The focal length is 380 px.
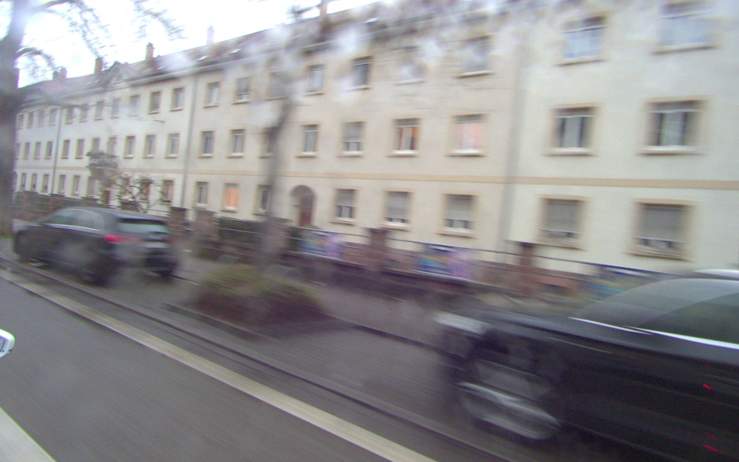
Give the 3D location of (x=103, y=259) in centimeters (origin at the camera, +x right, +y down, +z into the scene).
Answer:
(-509, 34, 722)

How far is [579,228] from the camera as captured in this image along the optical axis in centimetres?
1271

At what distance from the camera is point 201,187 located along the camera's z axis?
23.4 metres

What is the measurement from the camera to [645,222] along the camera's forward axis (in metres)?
11.8

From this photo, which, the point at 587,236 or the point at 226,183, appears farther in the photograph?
the point at 226,183

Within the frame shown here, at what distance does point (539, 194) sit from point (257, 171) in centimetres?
1431

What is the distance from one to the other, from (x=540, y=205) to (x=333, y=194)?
906 centimetres

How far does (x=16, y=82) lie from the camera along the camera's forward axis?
11.4 m

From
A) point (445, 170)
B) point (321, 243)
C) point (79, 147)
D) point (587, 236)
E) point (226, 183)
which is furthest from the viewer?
point (79, 147)

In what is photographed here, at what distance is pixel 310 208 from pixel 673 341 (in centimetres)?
1767

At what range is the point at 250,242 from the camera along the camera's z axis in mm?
12996

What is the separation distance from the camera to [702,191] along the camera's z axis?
1099 cm

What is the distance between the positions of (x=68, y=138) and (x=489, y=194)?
37.0 meters

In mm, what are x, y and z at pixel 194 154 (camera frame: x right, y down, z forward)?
(-11046, -5197, 23707)

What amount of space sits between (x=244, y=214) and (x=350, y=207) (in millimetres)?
6993

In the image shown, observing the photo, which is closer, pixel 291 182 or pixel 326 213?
pixel 326 213

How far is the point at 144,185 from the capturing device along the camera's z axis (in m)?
24.3

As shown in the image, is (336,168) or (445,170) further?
(336,168)

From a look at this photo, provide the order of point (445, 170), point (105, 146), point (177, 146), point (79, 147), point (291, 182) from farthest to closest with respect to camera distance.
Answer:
1. point (79, 147)
2. point (105, 146)
3. point (177, 146)
4. point (291, 182)
5. point (445, 170)

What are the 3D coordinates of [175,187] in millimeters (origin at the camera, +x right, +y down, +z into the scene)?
(-12673, -3367, 24574)

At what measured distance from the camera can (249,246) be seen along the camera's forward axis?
12.4 meters

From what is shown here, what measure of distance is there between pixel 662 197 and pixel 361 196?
10838 mm

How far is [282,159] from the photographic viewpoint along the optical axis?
6.25 metres
